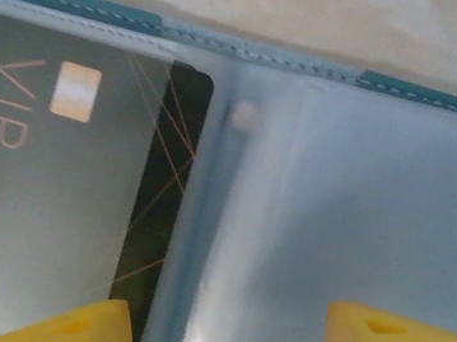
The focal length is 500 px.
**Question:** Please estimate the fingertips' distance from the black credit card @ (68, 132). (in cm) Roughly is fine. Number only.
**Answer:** 5

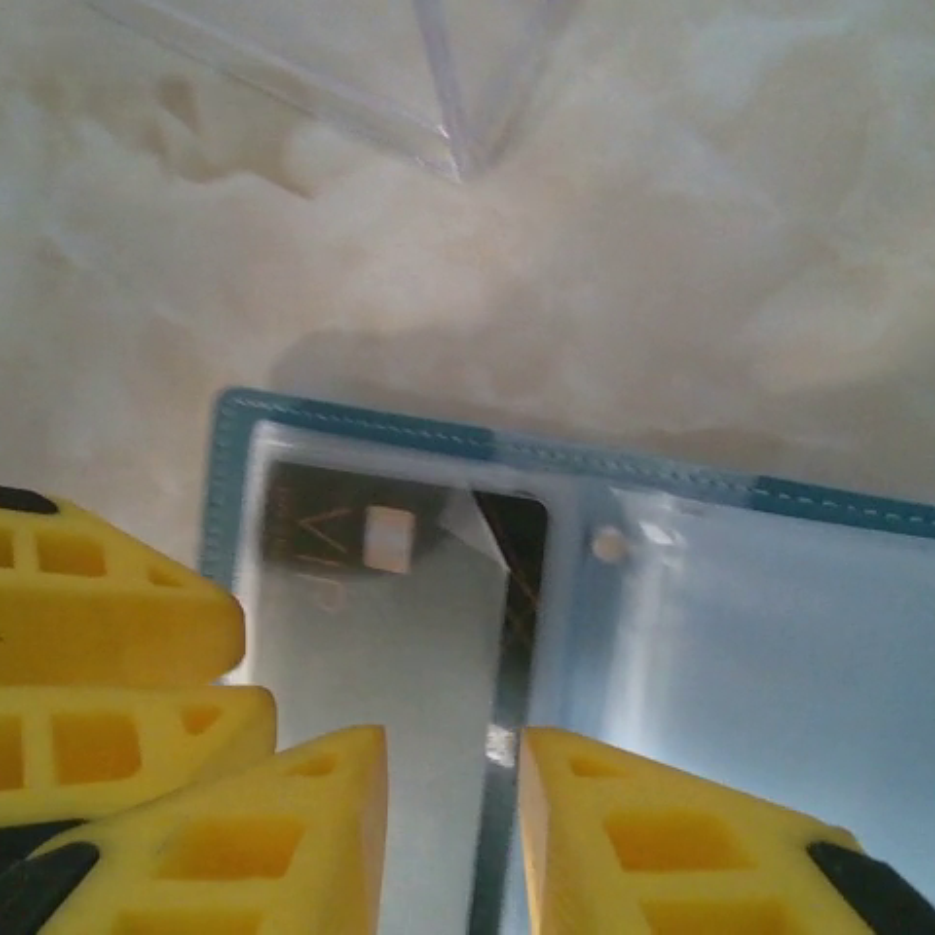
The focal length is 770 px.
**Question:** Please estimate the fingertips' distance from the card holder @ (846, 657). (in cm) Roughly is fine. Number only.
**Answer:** 6

